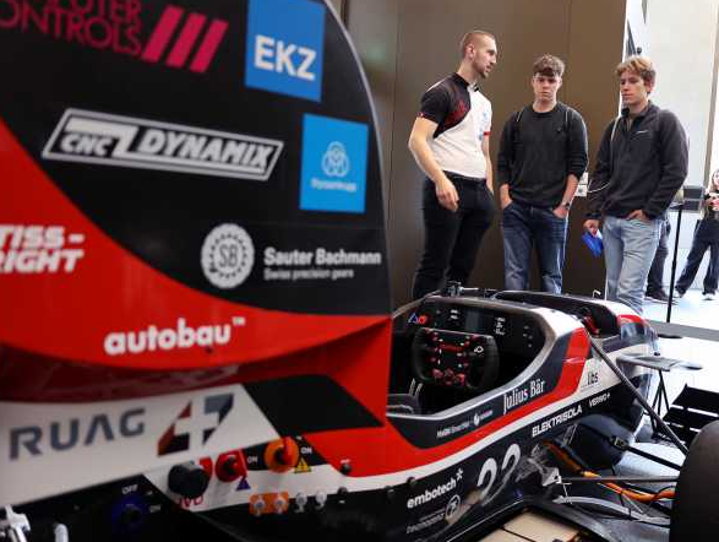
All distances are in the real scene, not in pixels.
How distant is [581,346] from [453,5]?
12.4 feet

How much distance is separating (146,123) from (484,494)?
1.28m

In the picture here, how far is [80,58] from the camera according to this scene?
58 cm

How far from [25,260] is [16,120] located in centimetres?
11

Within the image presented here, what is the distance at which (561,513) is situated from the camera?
62.5 inches

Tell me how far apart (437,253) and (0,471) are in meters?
2.38

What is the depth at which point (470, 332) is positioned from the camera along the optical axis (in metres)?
2.01

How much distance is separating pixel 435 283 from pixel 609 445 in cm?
102

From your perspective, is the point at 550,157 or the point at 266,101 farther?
the point at 550,157

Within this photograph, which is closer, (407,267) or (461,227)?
(461,227)

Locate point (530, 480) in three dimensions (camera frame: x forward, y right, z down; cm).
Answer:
(181, 45, 55)

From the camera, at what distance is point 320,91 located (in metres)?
0.75

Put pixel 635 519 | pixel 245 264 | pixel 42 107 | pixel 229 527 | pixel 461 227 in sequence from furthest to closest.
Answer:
1. pixel 461 227
2. pixel 635 519
3. pixel 229 527
4. pixel 245 264
5. pixel 42 107

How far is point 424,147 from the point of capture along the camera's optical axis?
271 cm

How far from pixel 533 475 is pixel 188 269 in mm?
1438

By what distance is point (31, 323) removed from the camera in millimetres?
550

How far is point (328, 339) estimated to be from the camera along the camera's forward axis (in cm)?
77

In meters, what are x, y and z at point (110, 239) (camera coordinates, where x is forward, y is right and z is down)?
(0.60, -0.22, -0.03)

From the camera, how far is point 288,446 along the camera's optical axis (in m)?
1.15

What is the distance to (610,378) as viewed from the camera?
209 centimetres

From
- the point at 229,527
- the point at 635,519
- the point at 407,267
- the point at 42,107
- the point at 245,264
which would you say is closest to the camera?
the point at 42,107

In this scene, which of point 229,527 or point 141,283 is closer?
point 141,283

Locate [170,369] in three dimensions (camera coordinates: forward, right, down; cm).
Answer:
(65, -18, 9)
